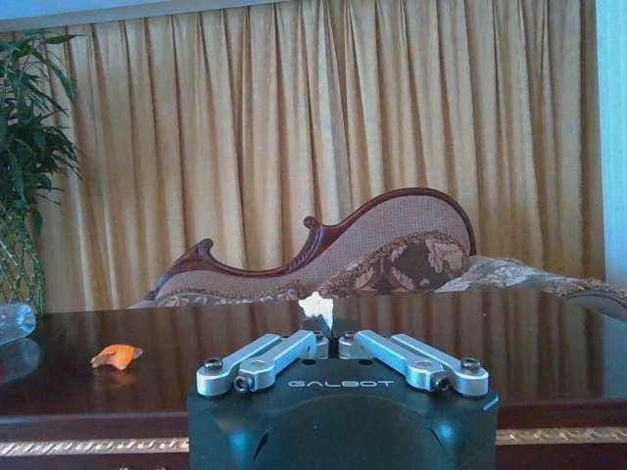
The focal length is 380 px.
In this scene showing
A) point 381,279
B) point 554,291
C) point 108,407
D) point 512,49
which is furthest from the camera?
point 512,49

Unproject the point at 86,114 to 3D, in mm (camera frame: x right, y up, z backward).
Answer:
(-1500, 835, -2562)

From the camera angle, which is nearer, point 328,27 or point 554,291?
point 554,291

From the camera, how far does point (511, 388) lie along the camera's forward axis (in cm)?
37.2

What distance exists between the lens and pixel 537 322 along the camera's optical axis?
551mm

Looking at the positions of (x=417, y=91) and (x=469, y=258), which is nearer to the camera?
(x=469, y=258)

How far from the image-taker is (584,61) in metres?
2.36

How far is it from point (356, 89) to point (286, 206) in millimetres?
876

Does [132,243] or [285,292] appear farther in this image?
[132,243]

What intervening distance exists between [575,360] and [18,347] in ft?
2.57

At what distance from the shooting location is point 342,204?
8.080ft

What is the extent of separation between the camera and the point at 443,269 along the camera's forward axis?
1.64 m

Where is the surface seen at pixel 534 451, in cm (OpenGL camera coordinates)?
(20.4, -19.5, -34.5)

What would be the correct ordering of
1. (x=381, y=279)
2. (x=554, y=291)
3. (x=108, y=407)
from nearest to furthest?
(x=108, y=407) → (x=554, y=291) → (x=381, y=279)

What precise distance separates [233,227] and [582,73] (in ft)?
7.86

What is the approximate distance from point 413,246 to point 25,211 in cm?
202.5

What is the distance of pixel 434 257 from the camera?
65.18 inches

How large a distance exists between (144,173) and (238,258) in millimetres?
856

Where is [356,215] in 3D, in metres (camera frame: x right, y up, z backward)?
(0.241, 0.113, -1.977)

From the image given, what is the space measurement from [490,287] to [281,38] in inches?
79.58

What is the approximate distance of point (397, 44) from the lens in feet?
8.02

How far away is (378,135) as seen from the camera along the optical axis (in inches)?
97.13

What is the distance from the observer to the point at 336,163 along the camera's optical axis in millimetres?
2447
